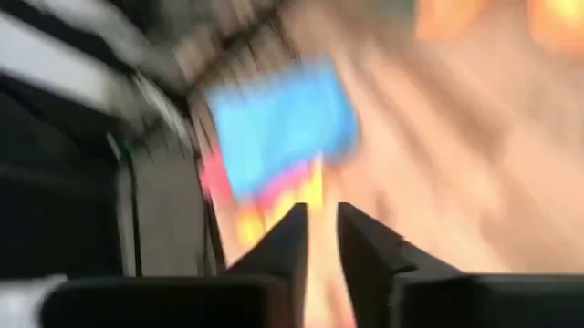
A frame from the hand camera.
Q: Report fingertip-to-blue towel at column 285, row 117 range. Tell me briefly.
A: About 31.1 cm from the blue towel.
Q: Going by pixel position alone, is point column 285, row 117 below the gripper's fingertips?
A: No.
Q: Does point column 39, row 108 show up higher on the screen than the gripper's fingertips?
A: Yes.
